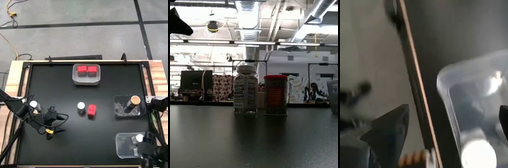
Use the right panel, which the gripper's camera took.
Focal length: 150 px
1. Where does the white-lidded jar seen at 477,152 lie vertically with respect to the gripper's line of approach, according to the wrist camera?
You need 10.8cm down.
2. Is the white-lidded jar seen at 477,152 further left than the gripper is? Answer yes or no.
No
3. How much more forward travel do the fingers need to be level with the white-lidded jar seen at 477,152?
Roughly 7.0cm ahead of the tips.
